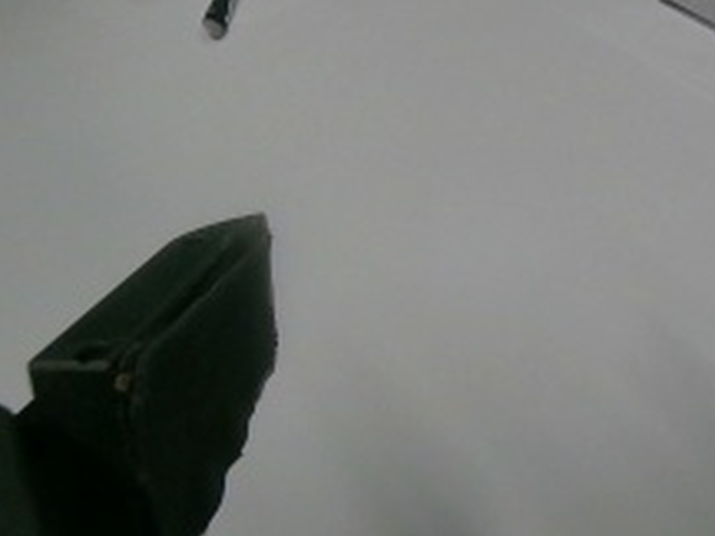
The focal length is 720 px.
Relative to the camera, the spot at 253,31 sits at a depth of 13 in.
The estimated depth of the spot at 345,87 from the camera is 11 in.
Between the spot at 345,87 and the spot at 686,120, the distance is 5 in.
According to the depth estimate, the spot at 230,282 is 3 in from the camera.
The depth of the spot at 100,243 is 10 in.
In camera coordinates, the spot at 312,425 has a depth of 7 in.
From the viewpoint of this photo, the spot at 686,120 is 10 in away.
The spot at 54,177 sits 11 in from the camera.
